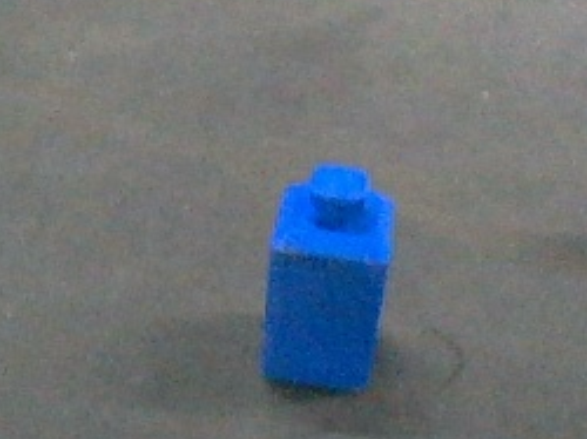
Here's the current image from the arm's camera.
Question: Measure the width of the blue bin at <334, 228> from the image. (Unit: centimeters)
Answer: 4.3 centimeters

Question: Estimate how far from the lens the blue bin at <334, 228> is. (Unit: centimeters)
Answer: 37.0 centimeters

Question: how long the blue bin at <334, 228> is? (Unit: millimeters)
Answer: 94 millimeters

